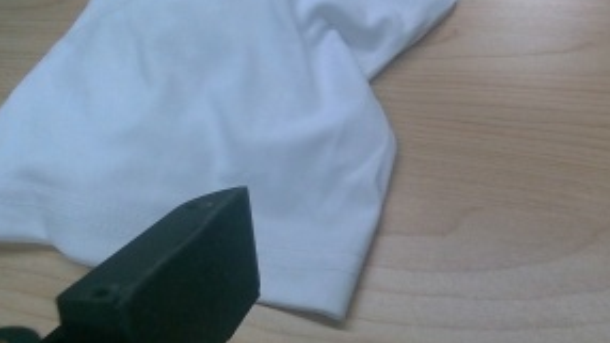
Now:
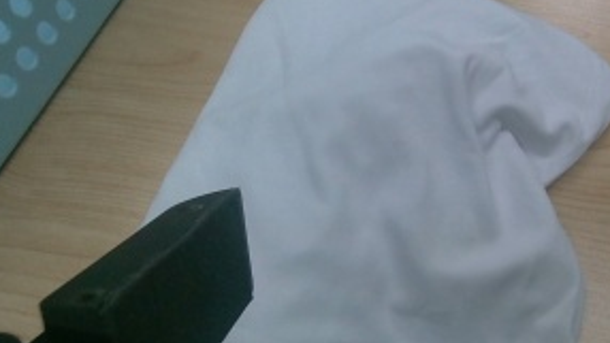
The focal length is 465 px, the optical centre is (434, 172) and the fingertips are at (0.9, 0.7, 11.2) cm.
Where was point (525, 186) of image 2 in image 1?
[343, 70]
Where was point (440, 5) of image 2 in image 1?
out of view
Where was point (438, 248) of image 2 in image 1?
[256, 121]
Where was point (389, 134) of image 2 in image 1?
[216, 30]
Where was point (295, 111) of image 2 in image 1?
[132, 19]
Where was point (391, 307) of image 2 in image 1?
[217, 174]
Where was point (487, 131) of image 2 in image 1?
[311, 28]
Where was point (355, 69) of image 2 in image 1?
out of view
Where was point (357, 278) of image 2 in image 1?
[181, 147]
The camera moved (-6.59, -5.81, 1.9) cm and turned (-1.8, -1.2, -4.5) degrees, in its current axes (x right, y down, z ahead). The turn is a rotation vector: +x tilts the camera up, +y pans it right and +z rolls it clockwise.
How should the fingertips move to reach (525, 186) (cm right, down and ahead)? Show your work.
Match in image 1: (343, 70)
Lens distortion: small
Without the rotation = (343, 70) rotated by (1.8, 1.2, 4.5) degrees = (361, 49)
Shift in x = 361 - 525 = -164 px
Pixels from centre = 361 - 434 = -73 px
Depth = (focal length × move right - pixels from centre × move ahead) / shift = (465 × (-6.59) - (-73) × 1.9) / (-164) = (-3064.35 - (-138.7)) / (-164) = -2925.65 / (-164) = 17.8 cm
Right of the camera = (x - centre x) × depth / focal length = (525 - 434) × 17.8 / 465 = 3.5 cm
Down from the camera = (y - centre y) × depth / focal length = (186 - 172) × 17.8 / 465 = 0.5 cm
From the fingertips = (right, down, depth) - fingertips = (3.5, 0.5, 17.8) - (0.9, 0.7, 11.2) = (2.6, -0.2, 6.6) cm
Between the fingers? no
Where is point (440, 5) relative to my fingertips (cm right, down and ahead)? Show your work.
Match in image 1: out of view, so can't triangulate
Depth ≈ 20.5 cm
Right of the camera = (x - centre x) × depth / focal length = (440 - 434) × 20.5 / 465 = 0.3 cm
Down from the camera = (y - centre y) × depth / focal length = (5 - 172) × 20.5 / 465 = -7.4 cm
From the fingertips = (right, down, depth) - fingertips = (0.3, -7.4, 20.5) - (0.9, 0.7, 11.2) = (-0.6, -8.1, 9.3) cm
Between the fingers? no
